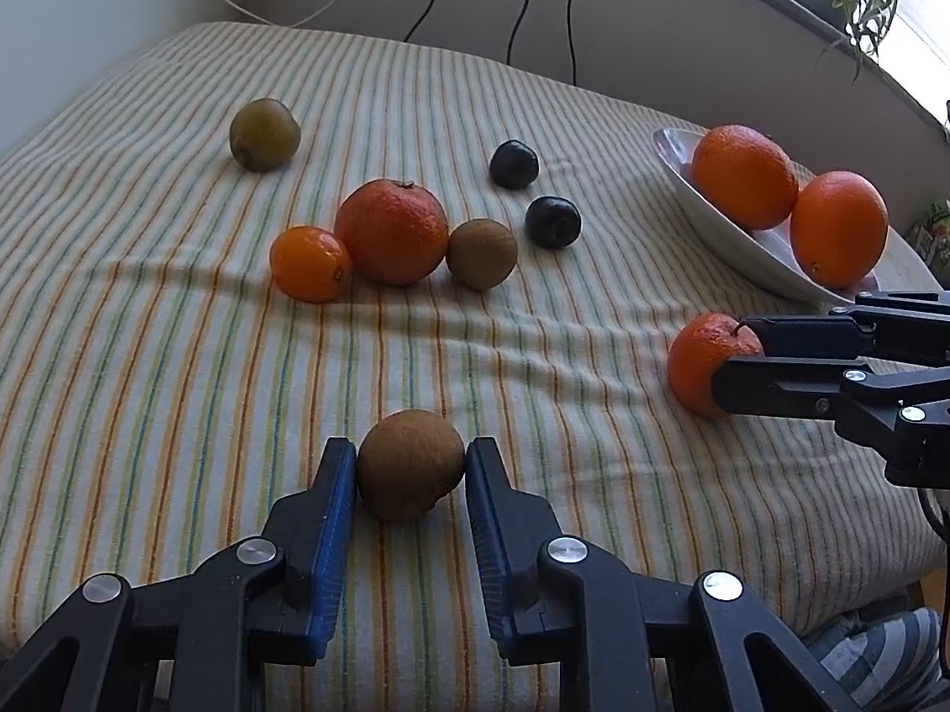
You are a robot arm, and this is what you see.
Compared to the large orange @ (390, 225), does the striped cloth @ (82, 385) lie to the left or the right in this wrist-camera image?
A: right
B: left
B: left
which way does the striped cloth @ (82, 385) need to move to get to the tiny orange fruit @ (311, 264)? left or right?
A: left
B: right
B: right
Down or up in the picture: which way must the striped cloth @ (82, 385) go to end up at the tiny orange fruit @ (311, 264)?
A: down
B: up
B: up
